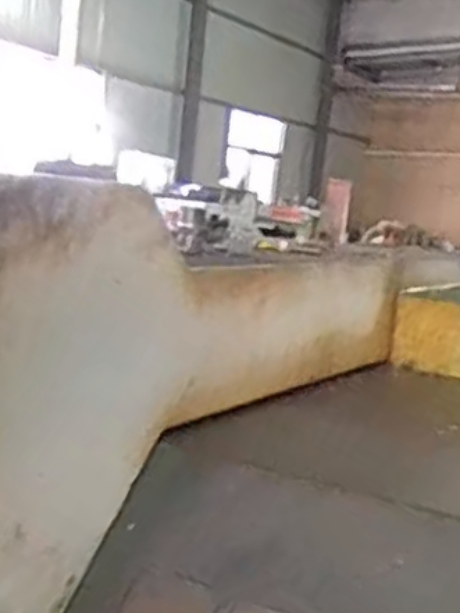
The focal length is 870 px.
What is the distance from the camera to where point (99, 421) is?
1.738ft

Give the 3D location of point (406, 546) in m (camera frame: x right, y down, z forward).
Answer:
(0.103, 0.141, 0.497)

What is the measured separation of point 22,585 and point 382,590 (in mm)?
214

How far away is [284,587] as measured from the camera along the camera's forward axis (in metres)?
0.511

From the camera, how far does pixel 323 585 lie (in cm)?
50.4

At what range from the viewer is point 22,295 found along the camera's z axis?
476 mm

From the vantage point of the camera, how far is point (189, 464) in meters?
0.590

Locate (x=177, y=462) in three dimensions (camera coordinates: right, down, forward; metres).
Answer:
(-0.037, 0.109, 0.598)

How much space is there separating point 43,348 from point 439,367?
2.038ft

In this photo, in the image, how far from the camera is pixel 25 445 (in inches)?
19.25

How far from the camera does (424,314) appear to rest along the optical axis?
987 mm

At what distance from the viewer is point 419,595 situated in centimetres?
47.9

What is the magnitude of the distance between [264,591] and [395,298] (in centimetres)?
56.2

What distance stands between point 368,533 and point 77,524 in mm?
184

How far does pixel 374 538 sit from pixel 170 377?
0.572 ft

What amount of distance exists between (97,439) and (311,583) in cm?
15.8

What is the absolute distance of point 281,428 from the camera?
694 mm

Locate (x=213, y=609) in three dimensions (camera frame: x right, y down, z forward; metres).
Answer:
(-0.010, 0.186, 0.518)
